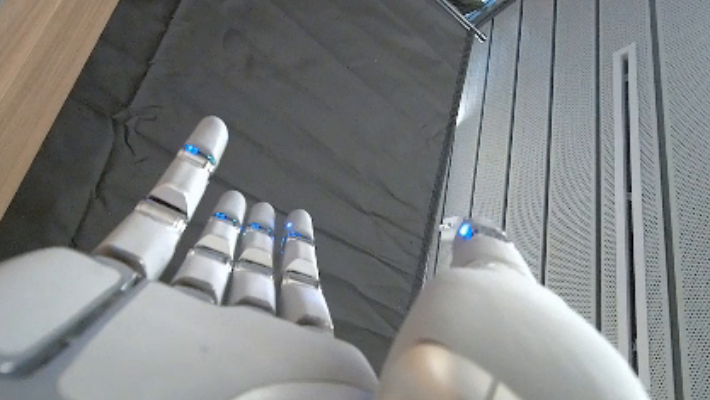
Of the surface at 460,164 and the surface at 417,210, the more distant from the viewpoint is the surface at 460,164.
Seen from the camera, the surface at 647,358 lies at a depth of 118.5 centimeters.
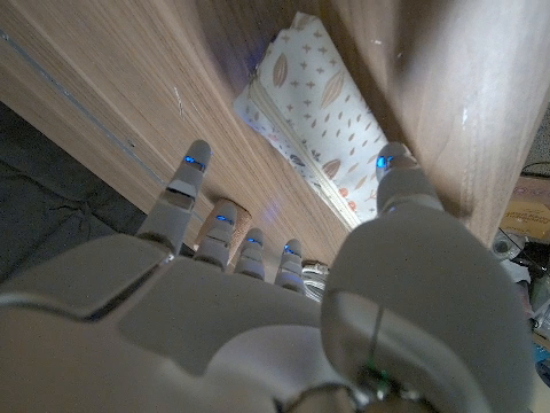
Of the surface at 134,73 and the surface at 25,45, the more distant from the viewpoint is the surface at 25,45.
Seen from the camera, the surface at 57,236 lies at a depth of 66.0 centimeters.
